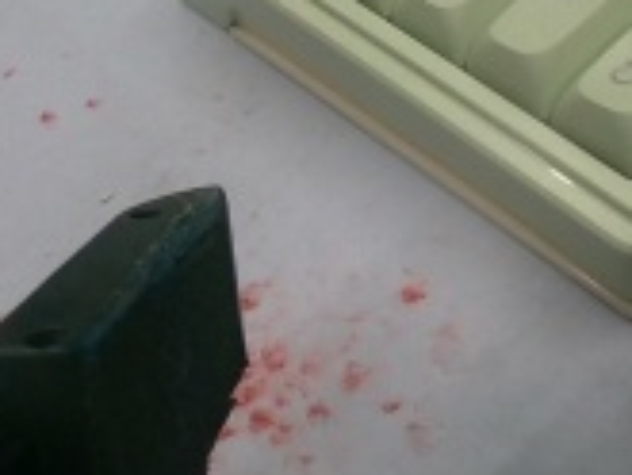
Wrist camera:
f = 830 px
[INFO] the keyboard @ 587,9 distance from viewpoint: 12.5 cm.
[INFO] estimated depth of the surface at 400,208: 15.7 cm.
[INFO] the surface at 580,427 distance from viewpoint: 12.1 cm.
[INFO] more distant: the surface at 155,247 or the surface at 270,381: The surface at 270,381.
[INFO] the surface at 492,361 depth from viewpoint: 13.3 cm.
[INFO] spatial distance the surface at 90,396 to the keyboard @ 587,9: 9.2 cm.
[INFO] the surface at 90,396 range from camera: 7.6 cm.
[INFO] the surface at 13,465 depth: 7.7 cm.
